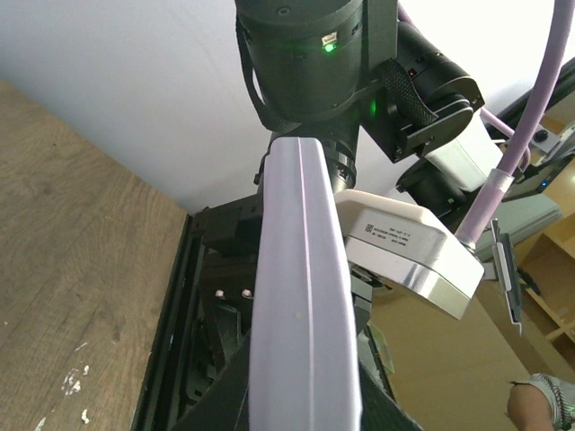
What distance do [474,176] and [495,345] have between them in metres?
3.132

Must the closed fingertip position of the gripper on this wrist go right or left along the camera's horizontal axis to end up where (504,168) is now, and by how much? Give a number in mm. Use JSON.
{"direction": "right", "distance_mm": 93}

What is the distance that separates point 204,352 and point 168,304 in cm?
8.3

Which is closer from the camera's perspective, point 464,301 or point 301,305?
point 301,305

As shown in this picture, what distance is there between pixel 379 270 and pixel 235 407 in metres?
0.089

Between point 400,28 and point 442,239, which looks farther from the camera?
point 400,28

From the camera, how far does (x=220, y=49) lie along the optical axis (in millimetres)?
582

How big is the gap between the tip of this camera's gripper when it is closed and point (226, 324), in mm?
93

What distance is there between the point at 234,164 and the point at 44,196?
0.332m

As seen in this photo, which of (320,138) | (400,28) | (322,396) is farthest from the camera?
(400,28)

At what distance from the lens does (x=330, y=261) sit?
2.69 inches

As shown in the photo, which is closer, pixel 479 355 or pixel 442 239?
pixel 442 239

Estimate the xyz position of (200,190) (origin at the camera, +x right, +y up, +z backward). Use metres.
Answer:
(-0.183, 0.056, -0.714)

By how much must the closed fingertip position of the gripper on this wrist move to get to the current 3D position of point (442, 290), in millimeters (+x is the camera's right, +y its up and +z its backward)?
(53, 9, -30)

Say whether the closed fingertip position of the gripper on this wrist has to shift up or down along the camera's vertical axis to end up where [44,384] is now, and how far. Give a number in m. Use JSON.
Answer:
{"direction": "down", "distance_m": 0.113}

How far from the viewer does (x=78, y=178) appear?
507mm

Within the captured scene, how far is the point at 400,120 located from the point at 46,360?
0.368 metres

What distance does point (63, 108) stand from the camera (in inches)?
23.53

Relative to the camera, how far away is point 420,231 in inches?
5.06

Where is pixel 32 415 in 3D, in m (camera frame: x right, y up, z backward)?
(-0.215, -0.164, -0.290)

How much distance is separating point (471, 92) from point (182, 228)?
0.520 meters

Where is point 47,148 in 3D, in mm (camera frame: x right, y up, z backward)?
(-349, 100, -498)

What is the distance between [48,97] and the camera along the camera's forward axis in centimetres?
58.7

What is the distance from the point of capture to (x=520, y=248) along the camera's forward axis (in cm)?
357.5

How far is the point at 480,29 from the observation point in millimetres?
602

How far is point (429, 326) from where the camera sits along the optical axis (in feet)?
10.693

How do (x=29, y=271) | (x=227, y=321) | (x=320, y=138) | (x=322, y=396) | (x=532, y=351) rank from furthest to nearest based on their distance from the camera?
(x=532, y=351)
(x=29, y=271)
(x=320, y=138)
(x=227, y=321)
(x=322, y=396)
